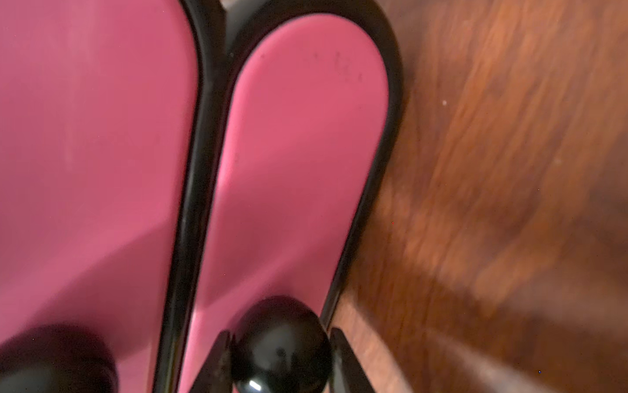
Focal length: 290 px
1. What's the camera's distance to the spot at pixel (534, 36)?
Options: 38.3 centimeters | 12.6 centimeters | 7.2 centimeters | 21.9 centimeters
7.2 centimeters
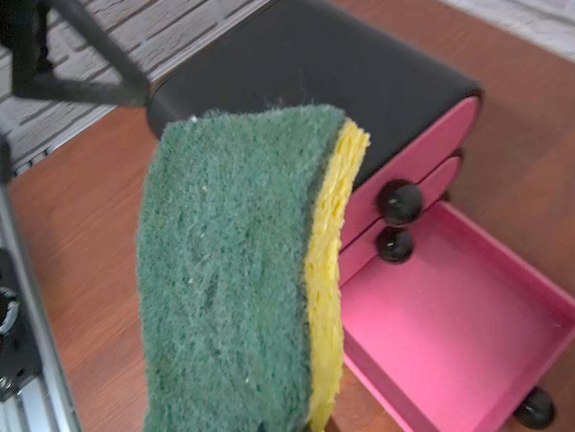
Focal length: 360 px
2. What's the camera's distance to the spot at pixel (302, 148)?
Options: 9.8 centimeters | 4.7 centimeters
9.8 centimeters
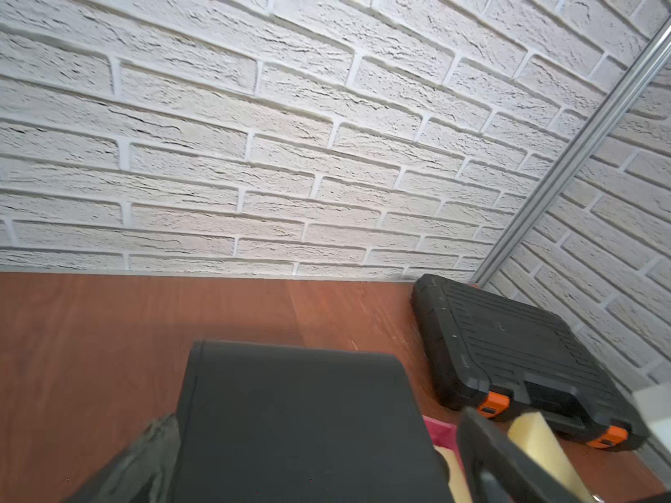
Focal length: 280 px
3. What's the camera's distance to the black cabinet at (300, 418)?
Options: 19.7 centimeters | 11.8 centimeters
19.7 centimeters
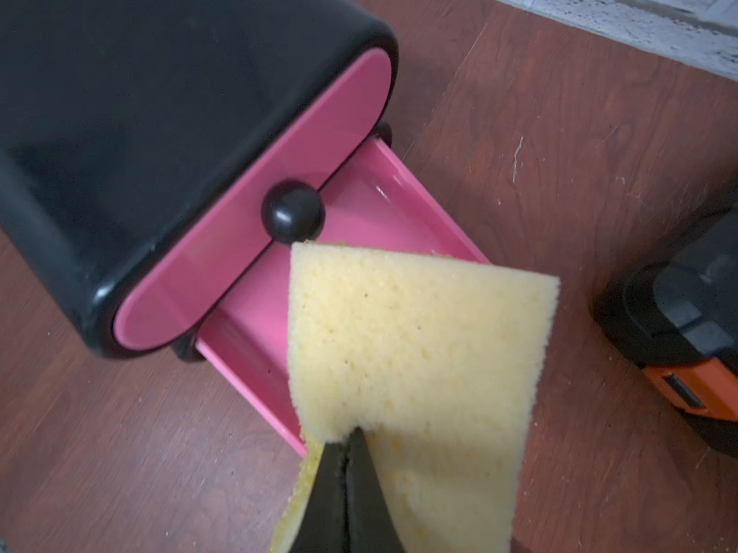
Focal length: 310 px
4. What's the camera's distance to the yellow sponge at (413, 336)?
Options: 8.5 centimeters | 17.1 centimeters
8.5 centimeters
